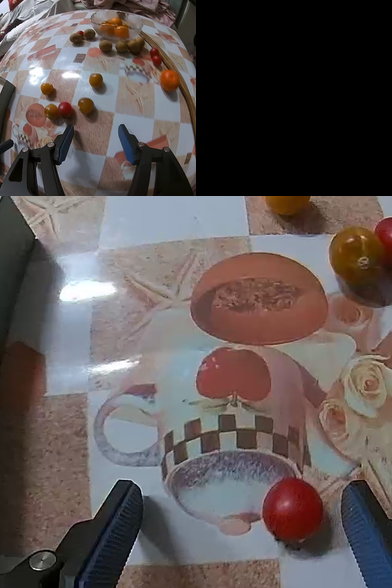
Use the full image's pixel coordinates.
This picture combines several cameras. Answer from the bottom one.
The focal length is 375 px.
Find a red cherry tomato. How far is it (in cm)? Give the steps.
Location: (291, 510)
Edges: (269, 532), (317, 490)
Apparent size = √((317 − 269)² + (532 − 490)²) = 64 px
True size ≈ 2.0 cm
Depth = focal length × true size / apparent size = 375 × 2.0 / 64 = 11.7 cm
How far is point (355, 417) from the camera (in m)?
0.132
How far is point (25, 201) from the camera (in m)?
0.157
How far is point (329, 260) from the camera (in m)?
0.141
